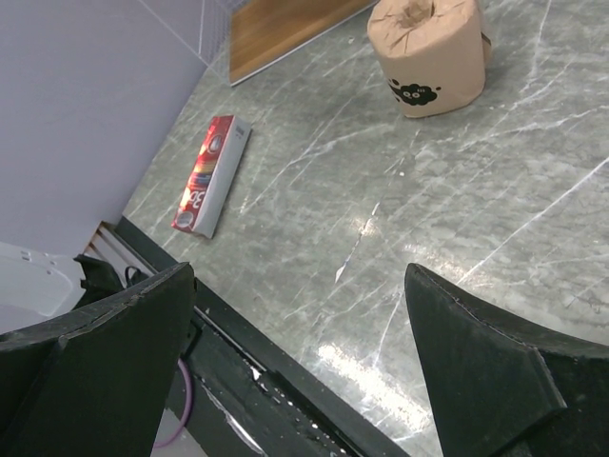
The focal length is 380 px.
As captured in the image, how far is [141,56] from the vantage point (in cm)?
69.7

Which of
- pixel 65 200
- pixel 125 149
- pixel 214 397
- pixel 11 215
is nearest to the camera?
pixel 214 397

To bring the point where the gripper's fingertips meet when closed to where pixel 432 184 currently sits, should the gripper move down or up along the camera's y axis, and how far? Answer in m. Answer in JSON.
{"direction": "up", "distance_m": 0.067}

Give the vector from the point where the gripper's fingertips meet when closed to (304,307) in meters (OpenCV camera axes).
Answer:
(-0.003, 0.080, 0.306)

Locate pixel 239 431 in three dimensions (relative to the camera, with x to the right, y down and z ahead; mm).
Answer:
(-86, 243, 440)

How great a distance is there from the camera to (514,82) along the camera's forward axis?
1.361ft

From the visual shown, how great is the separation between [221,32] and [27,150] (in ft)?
1.41

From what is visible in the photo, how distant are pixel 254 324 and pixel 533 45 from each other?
469 mm

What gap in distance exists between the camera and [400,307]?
0.40 m

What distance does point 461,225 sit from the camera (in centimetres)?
39.2

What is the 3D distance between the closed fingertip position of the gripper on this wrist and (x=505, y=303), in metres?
0.28

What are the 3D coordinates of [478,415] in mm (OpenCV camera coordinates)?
(37, 42, 83)

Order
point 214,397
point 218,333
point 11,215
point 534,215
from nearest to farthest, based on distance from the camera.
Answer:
1. point 534,215
2. point 214,397
3. point 218,333
4. point 11,215

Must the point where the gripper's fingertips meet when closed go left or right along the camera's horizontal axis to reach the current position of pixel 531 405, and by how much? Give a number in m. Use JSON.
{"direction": "right", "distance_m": 0.042}

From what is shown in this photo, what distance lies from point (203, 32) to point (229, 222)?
1.462 feet

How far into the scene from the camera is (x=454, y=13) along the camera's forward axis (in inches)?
13.74

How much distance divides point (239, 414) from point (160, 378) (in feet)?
1.25

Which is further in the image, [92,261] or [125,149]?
[125,149]

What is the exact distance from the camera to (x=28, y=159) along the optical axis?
24.83 inches

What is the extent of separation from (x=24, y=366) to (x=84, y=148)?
746mm

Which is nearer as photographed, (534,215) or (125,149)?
(534,215)

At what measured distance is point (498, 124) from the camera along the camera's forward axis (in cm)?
40.8

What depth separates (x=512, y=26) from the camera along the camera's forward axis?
439mm

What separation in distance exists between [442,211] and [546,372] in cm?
36.7

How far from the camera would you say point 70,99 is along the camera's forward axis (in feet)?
2.11

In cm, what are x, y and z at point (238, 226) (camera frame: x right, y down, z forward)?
(-11.0, -0.1, 56.1)
